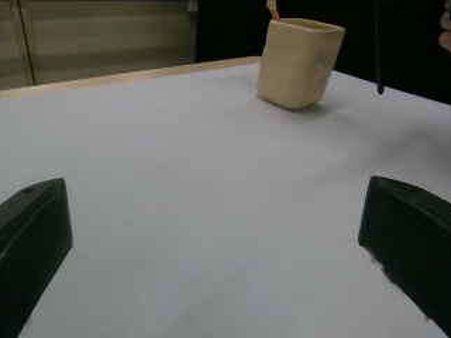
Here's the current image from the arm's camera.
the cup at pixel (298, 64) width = 96 millimeters
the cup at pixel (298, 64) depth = 402 millimeters
